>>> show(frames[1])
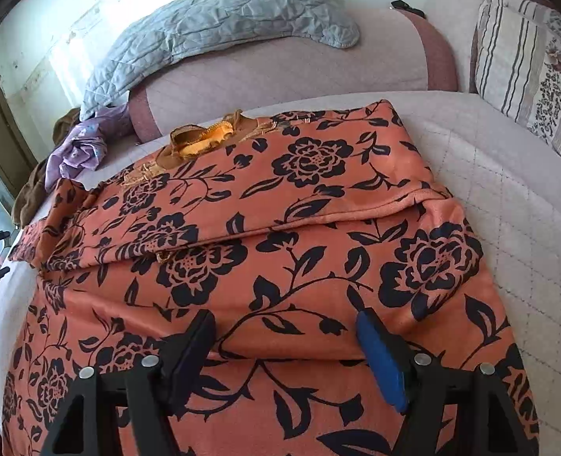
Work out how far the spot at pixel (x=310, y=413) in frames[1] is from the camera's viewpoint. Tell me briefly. Around 8.2 cm.
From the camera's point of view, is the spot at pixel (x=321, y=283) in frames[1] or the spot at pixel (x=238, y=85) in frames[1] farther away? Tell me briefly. Looks like the spot at pixel (x=238, y=85) in frames[1].
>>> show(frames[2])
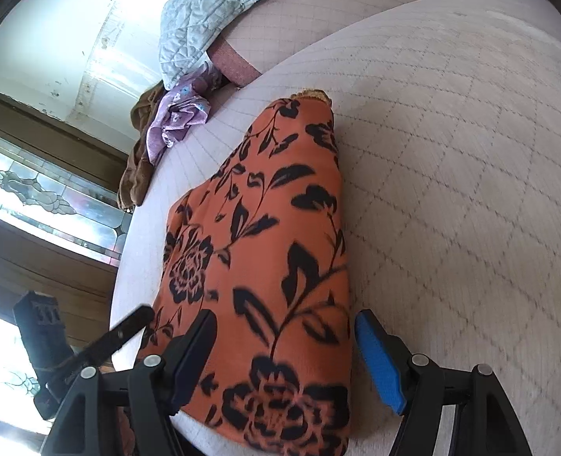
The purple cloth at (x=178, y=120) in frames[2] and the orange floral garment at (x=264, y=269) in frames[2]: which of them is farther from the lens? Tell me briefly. Probably the purple cloth.
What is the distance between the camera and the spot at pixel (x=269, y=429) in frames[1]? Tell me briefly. It's about 7.9 cm away.
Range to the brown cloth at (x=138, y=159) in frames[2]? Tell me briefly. Approximately 74.1 cm.
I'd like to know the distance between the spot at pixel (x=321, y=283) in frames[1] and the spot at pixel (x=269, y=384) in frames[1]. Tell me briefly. 5.9 cm or so.
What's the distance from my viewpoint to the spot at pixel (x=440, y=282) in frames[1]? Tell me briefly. Roughly 10.1 cm from the viewpoint.
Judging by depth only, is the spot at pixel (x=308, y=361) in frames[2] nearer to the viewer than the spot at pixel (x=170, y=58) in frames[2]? Yes.
